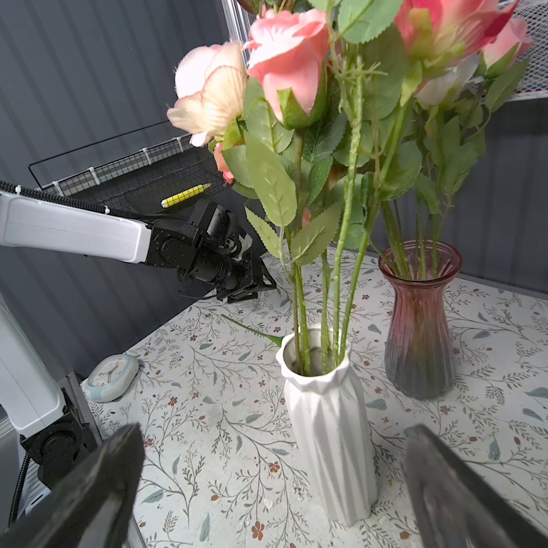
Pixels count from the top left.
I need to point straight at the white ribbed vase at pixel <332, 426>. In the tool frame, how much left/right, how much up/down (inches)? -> Right 2.2 in, down 6.4 in
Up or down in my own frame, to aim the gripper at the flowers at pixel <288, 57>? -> Up
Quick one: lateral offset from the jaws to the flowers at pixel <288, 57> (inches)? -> Right 0.4 in
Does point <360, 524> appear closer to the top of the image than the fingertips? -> No
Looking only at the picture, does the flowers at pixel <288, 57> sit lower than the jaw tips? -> No
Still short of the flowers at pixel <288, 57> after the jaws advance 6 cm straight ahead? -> Yes
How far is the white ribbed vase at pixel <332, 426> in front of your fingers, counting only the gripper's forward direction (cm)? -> About 12.8 cm
